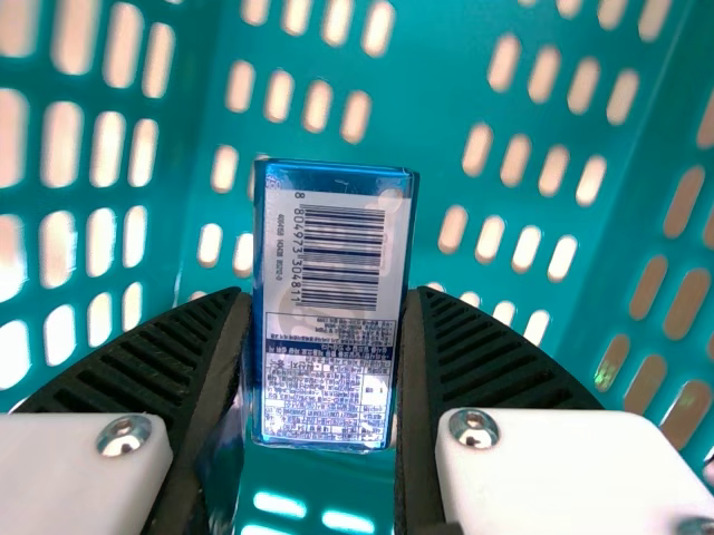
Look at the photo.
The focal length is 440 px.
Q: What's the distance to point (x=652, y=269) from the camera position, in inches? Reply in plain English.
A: Point (x=652, y=269) sits 7 inches from the camera.
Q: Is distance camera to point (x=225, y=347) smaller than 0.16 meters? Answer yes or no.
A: yes
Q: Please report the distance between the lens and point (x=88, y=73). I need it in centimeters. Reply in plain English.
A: Point (x=88, y=73) sits 13 centimeters from the camera.
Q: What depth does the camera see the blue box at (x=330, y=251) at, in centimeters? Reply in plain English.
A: The blue box at (x=330, y=251) appears at a camera distance of 11 centimeters.
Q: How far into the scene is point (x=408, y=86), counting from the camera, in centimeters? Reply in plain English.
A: Point (x=408, y=86) lies at roughly 19 centimeters from the camera.
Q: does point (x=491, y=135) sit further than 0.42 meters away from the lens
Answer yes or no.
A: no
